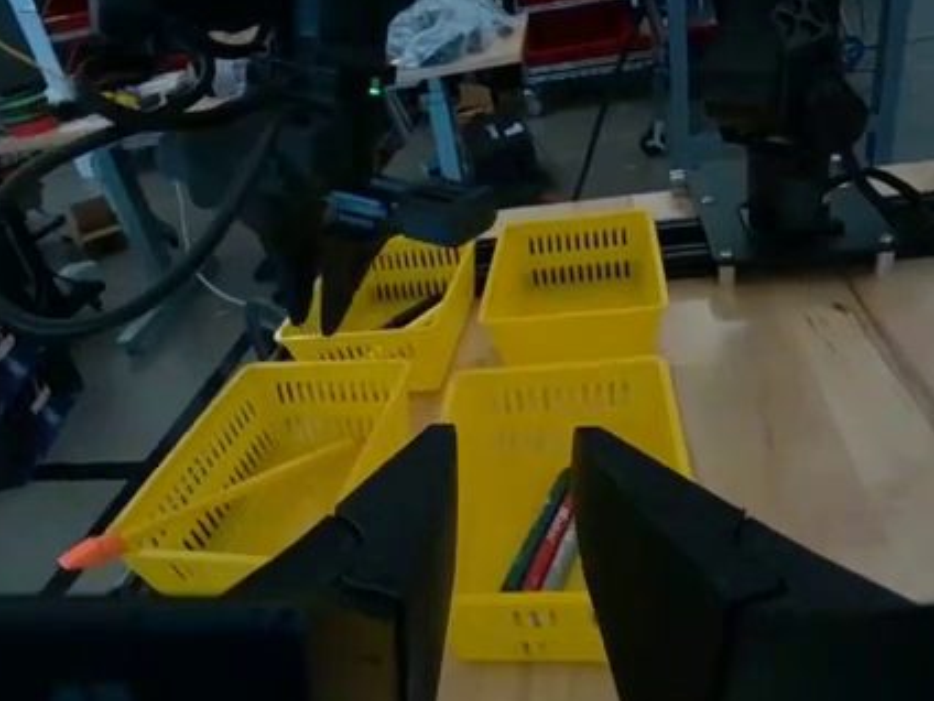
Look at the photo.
viewer distance to the yellow bin at 514,408 (millimetres): 386
